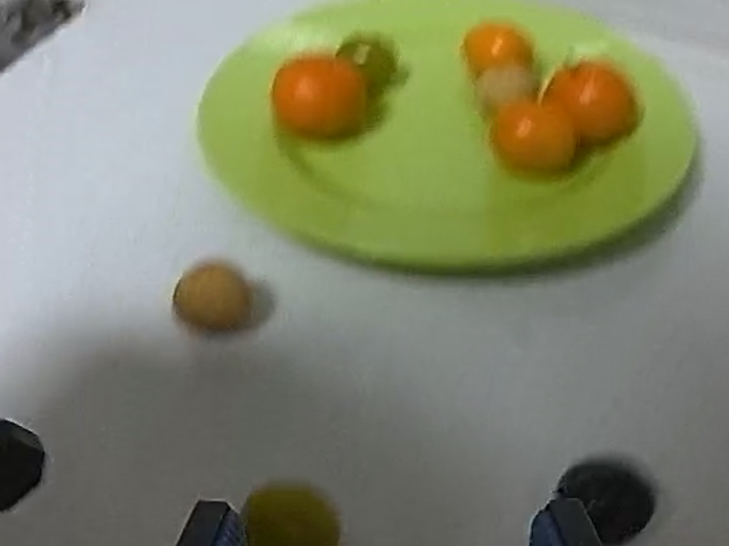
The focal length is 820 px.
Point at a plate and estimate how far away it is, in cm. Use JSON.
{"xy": [415, 193], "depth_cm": 33.1}
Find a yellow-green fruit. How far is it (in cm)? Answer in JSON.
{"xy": [289, 524], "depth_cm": 20.7}
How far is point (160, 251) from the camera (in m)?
0.32
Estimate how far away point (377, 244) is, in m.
0.29
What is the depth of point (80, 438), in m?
0.25
